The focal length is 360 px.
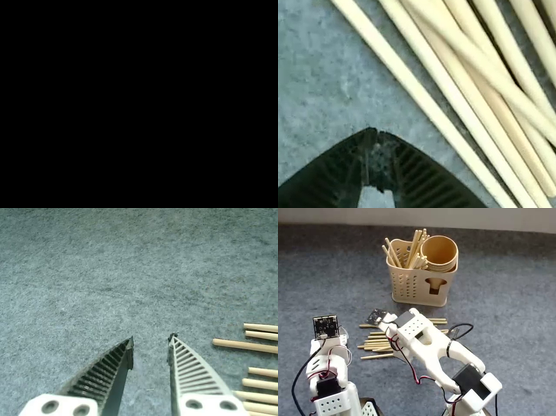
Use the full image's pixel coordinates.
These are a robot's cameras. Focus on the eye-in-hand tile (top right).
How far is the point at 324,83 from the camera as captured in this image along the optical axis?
0.439 feet

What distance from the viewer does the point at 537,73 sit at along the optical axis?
13.0 centimetres

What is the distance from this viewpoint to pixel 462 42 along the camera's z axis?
117 mm

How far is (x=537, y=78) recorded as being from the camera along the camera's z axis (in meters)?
0.131

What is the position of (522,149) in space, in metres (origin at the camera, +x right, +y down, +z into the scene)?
(0.041, 0.018, 0.146)

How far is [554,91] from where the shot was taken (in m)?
0.134

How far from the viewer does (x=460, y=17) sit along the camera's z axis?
0.115 m

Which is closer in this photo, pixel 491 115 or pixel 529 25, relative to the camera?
pixel 529 25

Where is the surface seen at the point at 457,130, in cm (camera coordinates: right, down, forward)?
(1.6, 1.0, 14.3)

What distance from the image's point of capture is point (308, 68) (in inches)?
5.13

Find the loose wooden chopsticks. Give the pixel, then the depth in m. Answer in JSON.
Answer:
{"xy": [443, 26], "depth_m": 0.115}

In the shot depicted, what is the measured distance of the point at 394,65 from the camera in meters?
0.125

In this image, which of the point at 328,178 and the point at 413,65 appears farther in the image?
the point at 413,65

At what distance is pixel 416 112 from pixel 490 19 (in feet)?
0.152

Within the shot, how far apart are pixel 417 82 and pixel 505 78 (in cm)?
3.1

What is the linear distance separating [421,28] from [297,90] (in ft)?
0.178

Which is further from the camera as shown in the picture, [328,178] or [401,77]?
[401,77]

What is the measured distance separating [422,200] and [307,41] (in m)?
0.068
